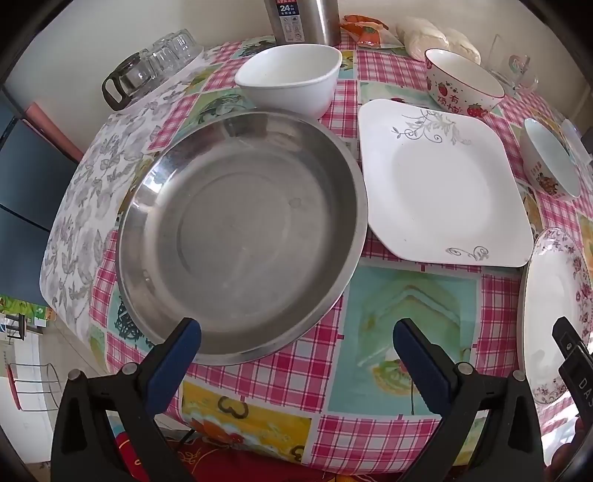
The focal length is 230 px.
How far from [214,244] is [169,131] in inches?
8.74

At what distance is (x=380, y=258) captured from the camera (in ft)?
0.552

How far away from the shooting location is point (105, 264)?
217 millimetres

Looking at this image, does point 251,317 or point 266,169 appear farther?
point 266,169

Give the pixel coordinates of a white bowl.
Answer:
(289,80)

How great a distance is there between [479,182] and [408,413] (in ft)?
0.719

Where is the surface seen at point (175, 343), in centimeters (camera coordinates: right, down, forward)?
(-4.9, 3.6, 7.9)

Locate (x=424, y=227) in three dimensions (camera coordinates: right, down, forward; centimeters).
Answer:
(10.4, -2.2, 16.1)

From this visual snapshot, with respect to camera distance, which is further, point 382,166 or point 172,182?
point 172,182

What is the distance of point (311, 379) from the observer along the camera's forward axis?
149mm

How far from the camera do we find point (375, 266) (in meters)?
0.167

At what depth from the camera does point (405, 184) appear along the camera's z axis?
0.577ft

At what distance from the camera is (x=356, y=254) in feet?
0.455

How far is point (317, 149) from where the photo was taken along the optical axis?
18.4cm

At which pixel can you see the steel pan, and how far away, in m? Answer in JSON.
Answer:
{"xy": [241, 230], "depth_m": 0.195}

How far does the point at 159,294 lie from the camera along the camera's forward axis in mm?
186

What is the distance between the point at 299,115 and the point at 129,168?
0.272m

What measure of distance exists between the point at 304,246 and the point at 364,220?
55mm

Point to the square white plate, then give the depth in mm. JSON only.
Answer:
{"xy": [441, 182], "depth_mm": 171}

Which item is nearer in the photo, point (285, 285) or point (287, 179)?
point (285, 285)

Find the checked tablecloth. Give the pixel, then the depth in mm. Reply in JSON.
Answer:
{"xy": [315, 375], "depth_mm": 150}
